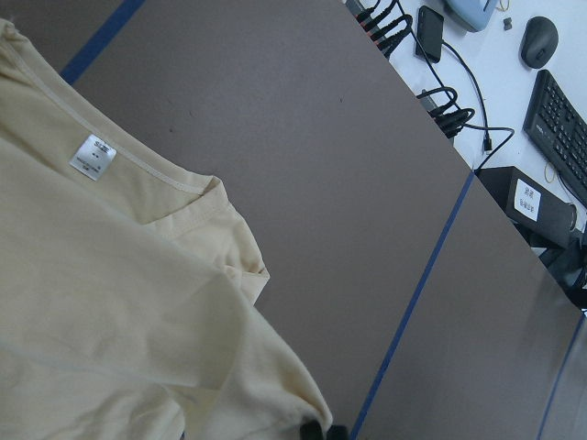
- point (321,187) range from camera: 40.8 centimetres.
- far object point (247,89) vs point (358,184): Point (358,184).
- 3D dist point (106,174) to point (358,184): 23.9 centimetres.
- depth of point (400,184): 47.1 centimetres.
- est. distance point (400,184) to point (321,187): 11.1 centimetres.
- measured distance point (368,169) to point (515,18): 57.7 centimetres.
